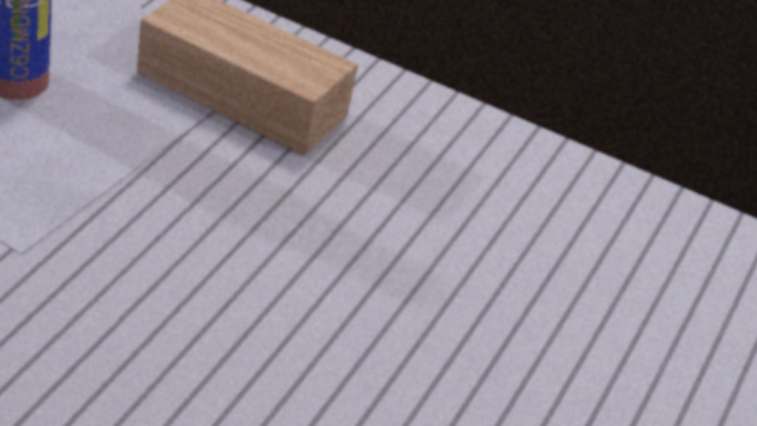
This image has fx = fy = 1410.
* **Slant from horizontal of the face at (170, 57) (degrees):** 90
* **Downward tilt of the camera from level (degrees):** 40
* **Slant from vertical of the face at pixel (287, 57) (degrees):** 90
